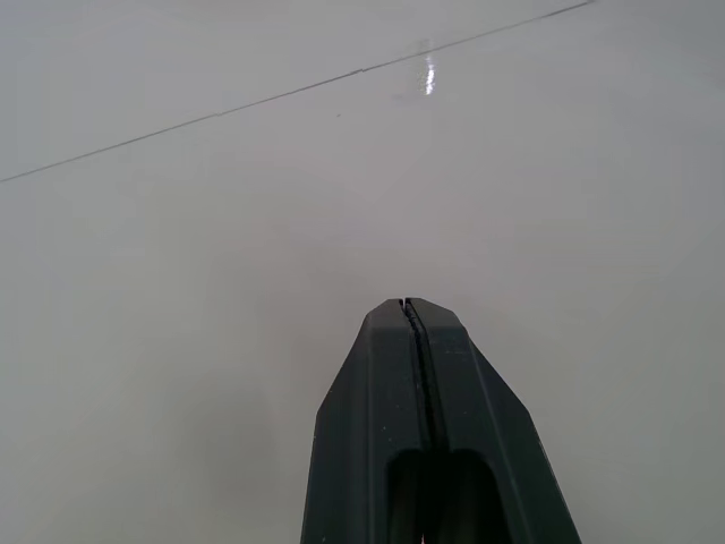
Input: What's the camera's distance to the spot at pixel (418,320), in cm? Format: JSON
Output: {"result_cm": 7.8}
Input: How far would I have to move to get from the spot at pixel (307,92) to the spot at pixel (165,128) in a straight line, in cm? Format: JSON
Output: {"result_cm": 8.1}
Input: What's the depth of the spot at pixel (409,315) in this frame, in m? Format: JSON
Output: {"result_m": 0.082}
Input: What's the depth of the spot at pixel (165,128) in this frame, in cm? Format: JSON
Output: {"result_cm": 24.2}
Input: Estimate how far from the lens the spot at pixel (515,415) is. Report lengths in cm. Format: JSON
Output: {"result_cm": 6.3}
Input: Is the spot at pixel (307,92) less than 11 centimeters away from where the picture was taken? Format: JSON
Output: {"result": false}
